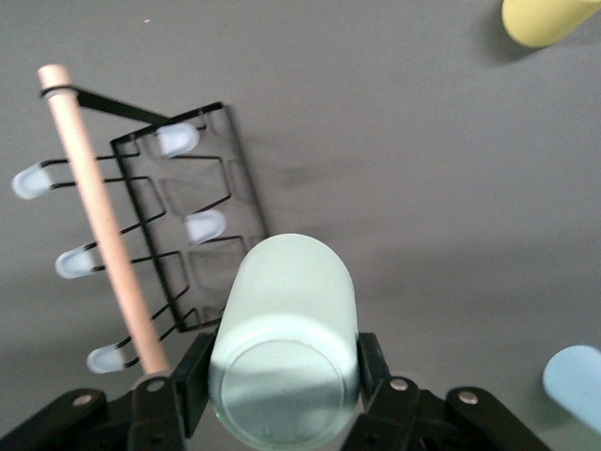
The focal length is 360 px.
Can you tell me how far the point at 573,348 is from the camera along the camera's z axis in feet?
1.366

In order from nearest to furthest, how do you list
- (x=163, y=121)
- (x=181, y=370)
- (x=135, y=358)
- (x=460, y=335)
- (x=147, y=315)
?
(x=181, y=370) → (x=147, y=315) → (x=135, y=358) → (x=163, y=121) → (x=460, y=335)

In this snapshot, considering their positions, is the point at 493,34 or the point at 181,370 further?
the point at 493,34

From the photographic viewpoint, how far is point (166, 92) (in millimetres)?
388

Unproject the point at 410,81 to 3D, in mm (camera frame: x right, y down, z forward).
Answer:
(114, -153, 381)

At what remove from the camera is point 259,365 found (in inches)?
4.96

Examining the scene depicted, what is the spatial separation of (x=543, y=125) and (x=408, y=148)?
14.5 cm

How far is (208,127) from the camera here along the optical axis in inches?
15.46

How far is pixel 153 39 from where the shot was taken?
0.381m

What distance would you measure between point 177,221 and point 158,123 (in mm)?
107

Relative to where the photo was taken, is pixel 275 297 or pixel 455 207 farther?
pixel 455 207

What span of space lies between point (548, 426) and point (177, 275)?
47.7 centimetres

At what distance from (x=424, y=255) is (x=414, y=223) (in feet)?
0.126

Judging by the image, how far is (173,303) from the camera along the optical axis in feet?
1.370

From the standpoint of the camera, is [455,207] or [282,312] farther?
[455,207]

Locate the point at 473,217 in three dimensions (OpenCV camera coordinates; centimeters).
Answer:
(18.9, -1.0, 40.0)

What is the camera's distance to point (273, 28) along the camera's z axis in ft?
1.236

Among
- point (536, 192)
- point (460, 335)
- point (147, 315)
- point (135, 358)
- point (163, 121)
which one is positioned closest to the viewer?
point (147, 315)

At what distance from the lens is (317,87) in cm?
38.4

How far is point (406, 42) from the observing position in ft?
1.232

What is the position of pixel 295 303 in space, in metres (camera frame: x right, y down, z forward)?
(-0.003, 0.028, 0.136)

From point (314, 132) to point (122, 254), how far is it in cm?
23.5

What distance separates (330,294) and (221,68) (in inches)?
12.53
